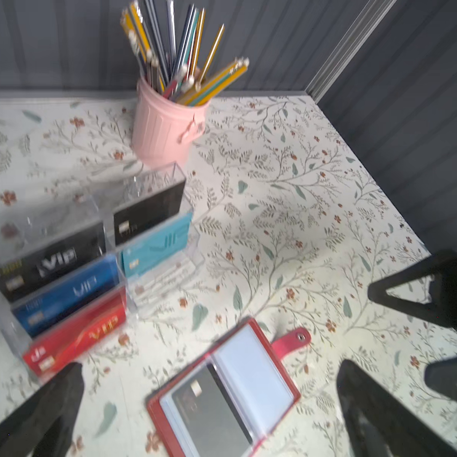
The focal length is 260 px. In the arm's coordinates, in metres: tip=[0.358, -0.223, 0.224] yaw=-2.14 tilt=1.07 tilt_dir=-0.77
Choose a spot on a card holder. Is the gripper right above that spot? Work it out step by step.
Card holder: pixel (255, 381)
Spot straight below the gripper: (134, 396)
Offset right in the picture ≈ 0.134 m
Offset up in the picture ≈ 0.013 m
Picture right, in the arm's axes = (cos(yaw), sin(yaw)) = (cos(-2.14), sin(-2.14)) = (-0.539, -0.842)
Picture up, in the arm's axes = (-sin(yaw), cos(yaw)) = (0.842, -0.539)
Move = offset right × picture right + offset up × picture up = 0.134 × (-0.539, -0.842) + 0.013 × (0.842, -0.539) = (-0.061, -0.120) m
New position = tip + move = (0.358, -0.223) + (-0.061, -0.120) = (0.297, -0.343) m
Length of the move = √((-0.061)² + (-0.120)²) = 0.135 m
Lined up (within 0.02 m)? 0.135 ≥ 0.02, so no
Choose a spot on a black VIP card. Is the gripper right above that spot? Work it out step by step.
Black VIP card: pixel (24, 275)
Spot straight below the gripper: (134, 396)
Offset right in the picture ≈ -0.105 m
Offset up in the picture ≈ 0.073 m
Picture right, in the arm's axes = (cos(yaw), sin(yaw)) = (cos(-2.14), sin(-2.14)) = (-0.539, -0.842)
Picture up, in the arm's axes = (-sin(yaw), cos(yaw)) = (0.842, -0.539)
Move = offset right × picture right + offset up × picture up = -0.105 × (-0.539, -0.842) + 0.073 × (0.842, -0.539) = (0.118, 0.049) m
New position = tip + move = (0.358, -0.223) + (0.118, 0.049) = (0.476, -0.174) m
Length of the move = √(0.118² + 0.049²) = 0.128 m
Lined up (within 0.02 m)? 0.128 ≥ 0.02, so no
